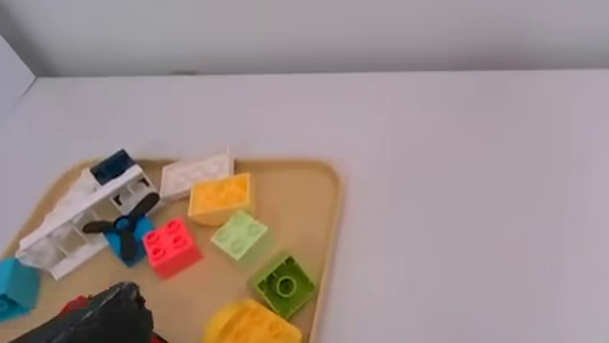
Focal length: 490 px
How far left or right should I steer the arm to line up with the green brick near x=283, y=282 in centimeters? Count right as positive.
-6.6
How far should the hand move laterally to line up with the light green block near x=241, y=233 in centimeters? Use signs: + is right.
-10.2
In 3D, how far are the fingertips from the tan tray near x=299, y=192 in centimeters?
31.5
How far does the hand have to reach forward to get level with the green brick near x=283, y=282 in centimeters?
18.5
